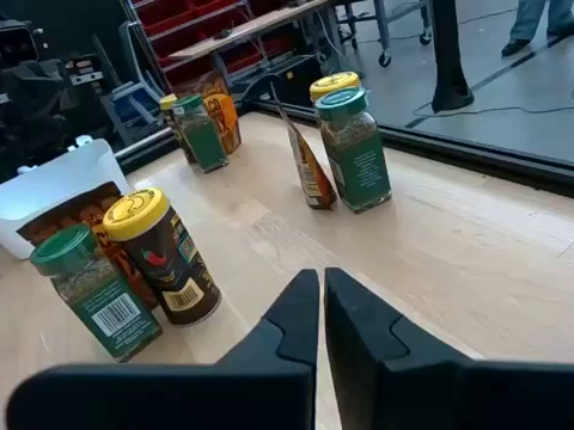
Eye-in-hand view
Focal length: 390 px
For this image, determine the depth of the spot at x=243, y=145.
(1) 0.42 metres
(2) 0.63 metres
2
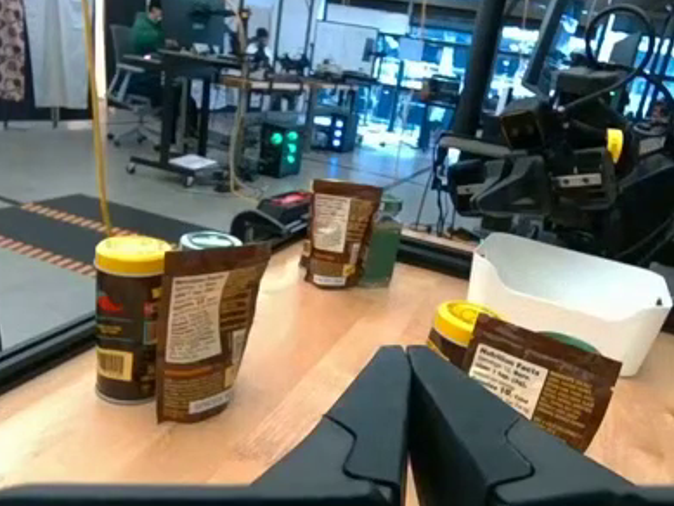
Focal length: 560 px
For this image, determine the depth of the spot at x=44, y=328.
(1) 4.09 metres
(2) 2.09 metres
2
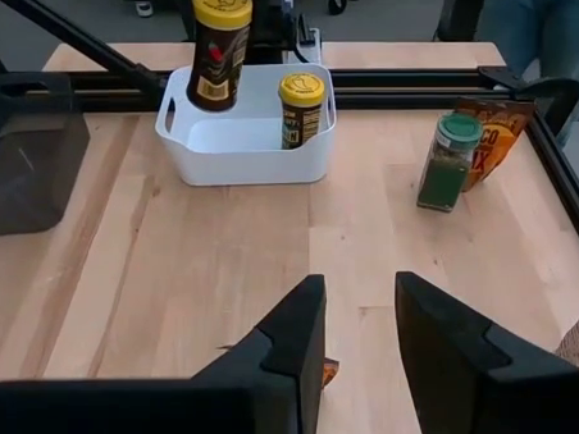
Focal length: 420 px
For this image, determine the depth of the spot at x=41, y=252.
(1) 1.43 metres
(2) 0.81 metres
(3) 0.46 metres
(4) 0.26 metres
3
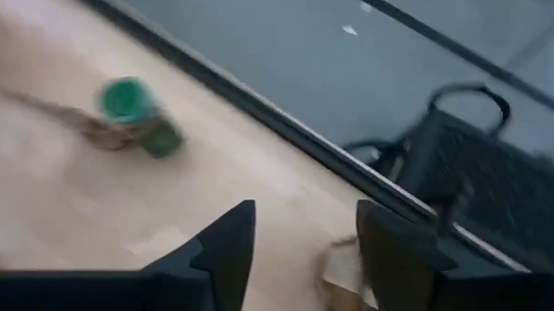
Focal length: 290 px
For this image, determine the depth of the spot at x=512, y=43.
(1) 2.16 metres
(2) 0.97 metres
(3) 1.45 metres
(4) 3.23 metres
3
